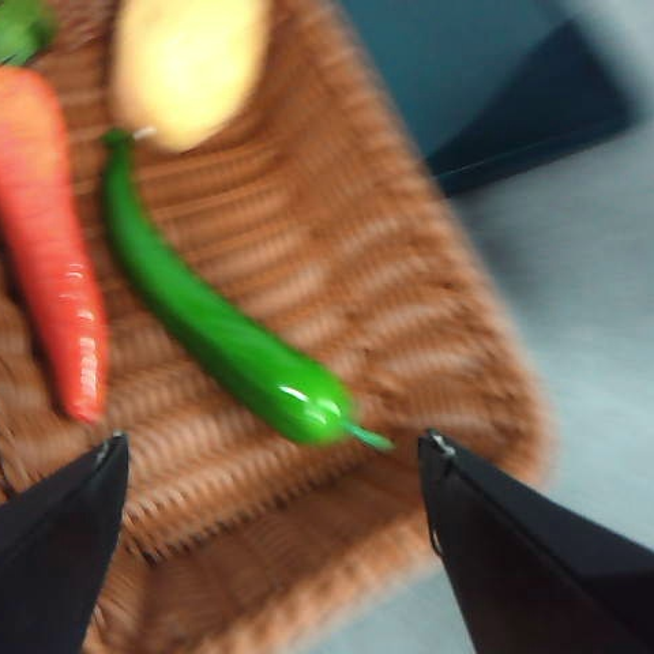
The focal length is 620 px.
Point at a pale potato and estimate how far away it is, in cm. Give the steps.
Location: (187, 61)
Edge pixels: (112, 76), (259, 76)
Apparent size = 259 - 112 = 147 px
Real size ≈ 6.2 cm
Distance = focal length × real size / apparent size = 620 × 6.2 / 147 = 26.1 cm
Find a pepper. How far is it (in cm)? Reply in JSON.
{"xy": [225, 331], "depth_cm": 23.9}
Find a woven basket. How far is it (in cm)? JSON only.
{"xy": [401, 273], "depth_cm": 26.3}
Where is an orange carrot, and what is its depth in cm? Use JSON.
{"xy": [33, 232], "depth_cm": 23.3}
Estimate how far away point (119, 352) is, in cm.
25.4
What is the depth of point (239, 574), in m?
0.215
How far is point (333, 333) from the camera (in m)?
0.281
